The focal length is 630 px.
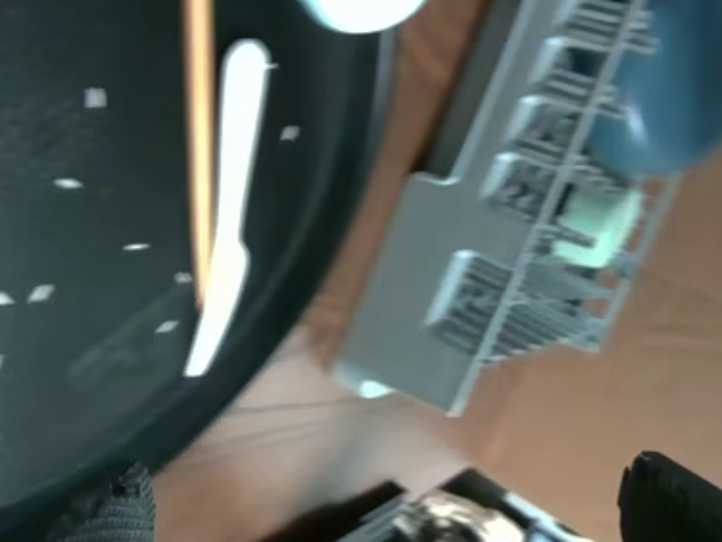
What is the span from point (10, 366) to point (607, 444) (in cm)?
87.4

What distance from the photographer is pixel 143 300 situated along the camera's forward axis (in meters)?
0.29

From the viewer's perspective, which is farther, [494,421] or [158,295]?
[494,421]

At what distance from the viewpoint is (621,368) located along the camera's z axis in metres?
0.92

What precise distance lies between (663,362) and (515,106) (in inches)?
25.27

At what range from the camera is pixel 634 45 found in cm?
46.3

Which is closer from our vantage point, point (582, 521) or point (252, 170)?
point (252, 170)

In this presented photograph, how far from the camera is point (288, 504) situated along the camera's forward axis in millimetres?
512

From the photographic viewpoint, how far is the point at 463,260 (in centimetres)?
42.0

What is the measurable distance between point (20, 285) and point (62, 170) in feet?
0.15

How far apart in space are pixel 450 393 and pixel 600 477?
63.5 centimetres

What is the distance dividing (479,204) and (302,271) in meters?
0.13

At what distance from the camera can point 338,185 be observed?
36.0cm

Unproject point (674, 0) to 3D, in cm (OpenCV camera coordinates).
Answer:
(24.6, -21.2, 47.3)

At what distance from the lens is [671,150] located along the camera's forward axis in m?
0.53

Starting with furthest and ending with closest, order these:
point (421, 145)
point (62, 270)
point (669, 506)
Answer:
point (421, 145) → point (62, 270) → point (669, 506)

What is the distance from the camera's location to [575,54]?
39.0 centimetres

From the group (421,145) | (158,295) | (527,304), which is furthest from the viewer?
(527,304)

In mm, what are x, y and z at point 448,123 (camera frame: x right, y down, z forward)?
(62, -103, 433)

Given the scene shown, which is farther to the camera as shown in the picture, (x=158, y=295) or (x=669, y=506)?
(x=158, y=295)

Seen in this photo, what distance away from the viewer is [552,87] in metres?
0.39

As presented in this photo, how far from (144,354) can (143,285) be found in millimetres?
40

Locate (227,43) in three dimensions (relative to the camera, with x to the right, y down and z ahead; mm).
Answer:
(-56, -96, 266)
